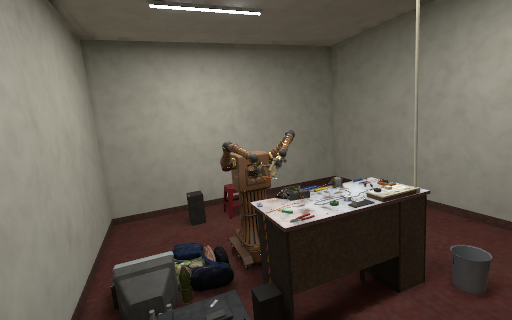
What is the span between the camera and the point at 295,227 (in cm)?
151.6

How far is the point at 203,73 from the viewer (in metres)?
4.084

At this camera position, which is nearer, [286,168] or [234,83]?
[234,83]

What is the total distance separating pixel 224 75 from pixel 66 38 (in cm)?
207.9

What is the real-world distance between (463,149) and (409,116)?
2.639ft

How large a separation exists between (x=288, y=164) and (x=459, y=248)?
9.950 feet

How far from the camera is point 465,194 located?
3.095 metres

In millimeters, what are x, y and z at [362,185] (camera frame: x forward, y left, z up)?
(2201, -899, -215)

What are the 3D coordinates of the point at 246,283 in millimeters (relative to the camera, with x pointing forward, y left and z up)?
(2229, 81, -1056)

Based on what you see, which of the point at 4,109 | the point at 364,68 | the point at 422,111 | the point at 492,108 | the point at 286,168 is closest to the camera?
the point at 4,109

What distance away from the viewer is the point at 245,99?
4391 millimetres

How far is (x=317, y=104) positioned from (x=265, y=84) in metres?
1.122

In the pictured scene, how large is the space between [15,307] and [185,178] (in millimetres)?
2972

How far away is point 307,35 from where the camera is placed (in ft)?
13.494

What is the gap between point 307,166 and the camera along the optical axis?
16.442 ft

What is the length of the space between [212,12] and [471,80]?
2980mm

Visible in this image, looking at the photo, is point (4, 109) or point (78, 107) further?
point (78, 107)

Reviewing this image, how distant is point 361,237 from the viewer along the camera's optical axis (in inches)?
68.96

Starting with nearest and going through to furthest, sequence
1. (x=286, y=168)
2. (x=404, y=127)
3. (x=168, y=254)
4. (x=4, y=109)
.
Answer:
(x=4, y=109) → (x=168, y=254) → (x=404, y=127) → (x=286, y=168)

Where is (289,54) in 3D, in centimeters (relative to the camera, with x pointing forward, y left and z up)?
(459.8, -59.1, 186.1)

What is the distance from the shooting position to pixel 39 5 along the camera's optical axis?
2.131 metres

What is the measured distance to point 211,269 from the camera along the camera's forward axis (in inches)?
85.28
